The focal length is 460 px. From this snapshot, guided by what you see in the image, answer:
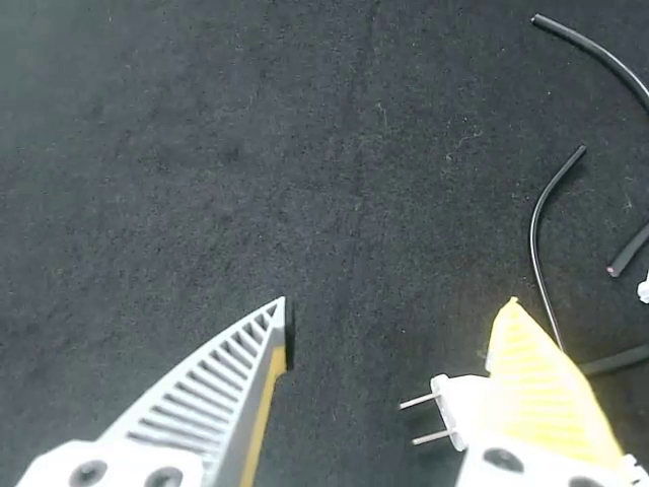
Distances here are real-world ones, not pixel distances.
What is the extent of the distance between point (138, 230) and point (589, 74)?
0.23 meters

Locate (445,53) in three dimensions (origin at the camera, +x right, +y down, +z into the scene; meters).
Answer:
(0.068, -0.095, 0.237)

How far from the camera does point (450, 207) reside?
19.9 cm

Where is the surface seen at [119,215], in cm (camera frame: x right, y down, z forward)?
(-9.4, -1.1, 22.3)

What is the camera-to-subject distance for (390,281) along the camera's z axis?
0.19m

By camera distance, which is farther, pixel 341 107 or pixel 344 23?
pixel 344 23

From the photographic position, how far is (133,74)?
0.27 m

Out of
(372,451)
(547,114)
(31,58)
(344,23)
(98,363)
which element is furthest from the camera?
(31,58)

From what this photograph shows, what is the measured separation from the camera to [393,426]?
0.17m

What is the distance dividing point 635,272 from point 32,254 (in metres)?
0.26

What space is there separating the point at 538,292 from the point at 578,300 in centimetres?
1.4

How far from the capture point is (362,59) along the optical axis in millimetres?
245

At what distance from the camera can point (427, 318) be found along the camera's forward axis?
0.18 m

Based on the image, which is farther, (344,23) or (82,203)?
(344,23)

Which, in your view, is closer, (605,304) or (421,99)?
(605,304)

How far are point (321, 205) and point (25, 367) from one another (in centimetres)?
14.4

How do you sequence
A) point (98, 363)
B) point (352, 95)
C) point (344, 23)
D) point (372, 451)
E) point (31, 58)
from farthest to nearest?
point (31, 58)
point (344, 23)
point (352, 95)
point (98, 363)
point (372, 451)

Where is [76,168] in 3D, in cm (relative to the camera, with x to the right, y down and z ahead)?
(-12.3, -3.6, 24.1)

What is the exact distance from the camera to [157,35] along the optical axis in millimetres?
278

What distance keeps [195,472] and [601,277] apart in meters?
0.17

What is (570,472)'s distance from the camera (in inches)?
2.75

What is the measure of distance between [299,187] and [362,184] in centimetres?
2.9

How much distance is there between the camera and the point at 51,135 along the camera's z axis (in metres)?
0.25
